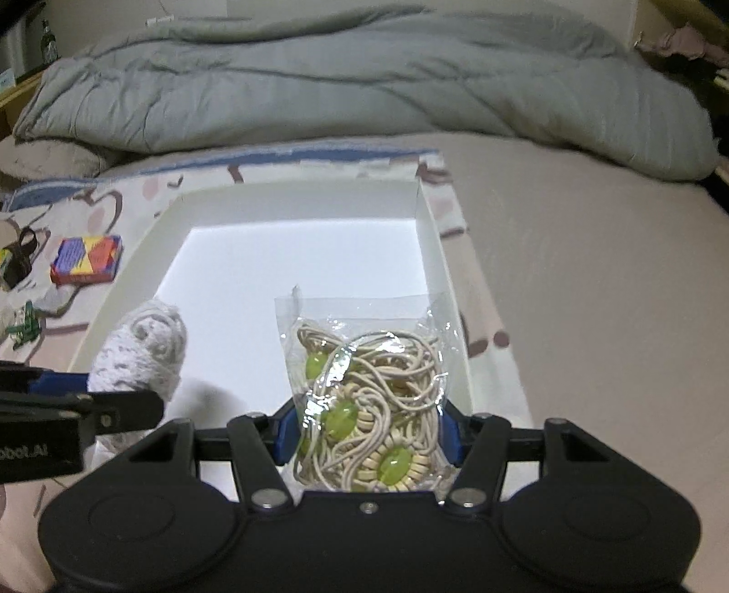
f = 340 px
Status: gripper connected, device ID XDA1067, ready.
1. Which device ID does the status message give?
XDA1067
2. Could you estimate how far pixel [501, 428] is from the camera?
8.6 cm
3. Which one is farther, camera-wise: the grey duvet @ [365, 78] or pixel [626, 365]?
The grey duvet @ [365, 78]
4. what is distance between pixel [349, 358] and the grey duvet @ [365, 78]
57.0 cm
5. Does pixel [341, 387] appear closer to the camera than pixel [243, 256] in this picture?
Yes
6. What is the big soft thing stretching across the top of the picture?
It is a bunched-up grey duvet.
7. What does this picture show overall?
Black robot grippers are working over an open white box set on a bed.
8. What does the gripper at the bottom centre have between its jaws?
A clear plastic bag of beige cords with green beads.
